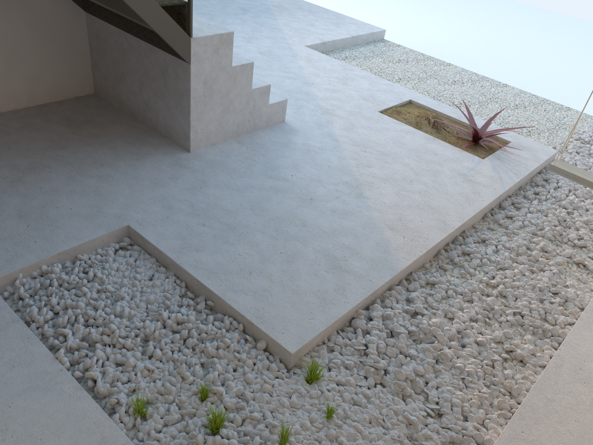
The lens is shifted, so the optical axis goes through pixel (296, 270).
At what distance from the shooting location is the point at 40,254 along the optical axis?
2.46m

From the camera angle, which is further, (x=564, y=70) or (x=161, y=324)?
(x=564, y=70)

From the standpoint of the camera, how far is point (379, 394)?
2.18 meters

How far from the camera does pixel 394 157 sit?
3.79m

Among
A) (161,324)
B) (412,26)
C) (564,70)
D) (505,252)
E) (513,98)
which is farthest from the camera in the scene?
(412,26)

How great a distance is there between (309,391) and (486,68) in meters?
8.13

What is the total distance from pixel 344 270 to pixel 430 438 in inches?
37.9

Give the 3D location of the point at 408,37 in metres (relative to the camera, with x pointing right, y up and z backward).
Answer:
(2.06, 4.28, -9.40)

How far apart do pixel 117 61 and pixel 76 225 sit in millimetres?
1508

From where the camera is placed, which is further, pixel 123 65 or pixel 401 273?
pixel 123 65

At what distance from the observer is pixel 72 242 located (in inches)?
101

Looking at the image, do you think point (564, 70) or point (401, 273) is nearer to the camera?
point (401, 273)

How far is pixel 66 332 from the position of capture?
7.14 feet

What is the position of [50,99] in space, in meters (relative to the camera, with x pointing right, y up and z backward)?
(-1.78, 1.24, -3.70)

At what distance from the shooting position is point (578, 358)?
250 cm

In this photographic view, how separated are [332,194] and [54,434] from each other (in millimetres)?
2085

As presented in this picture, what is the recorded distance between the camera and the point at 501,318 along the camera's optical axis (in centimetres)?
269

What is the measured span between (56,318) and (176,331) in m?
0.53

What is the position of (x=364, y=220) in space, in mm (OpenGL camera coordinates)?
(409, 303, -3073)

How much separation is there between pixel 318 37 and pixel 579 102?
453 cm

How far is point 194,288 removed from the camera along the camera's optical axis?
2523 mm

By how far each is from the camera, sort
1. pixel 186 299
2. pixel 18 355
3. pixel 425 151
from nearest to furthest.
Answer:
pixel 18 355 < pixel 186 299 < pixel 425 151

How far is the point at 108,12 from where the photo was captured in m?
3.37
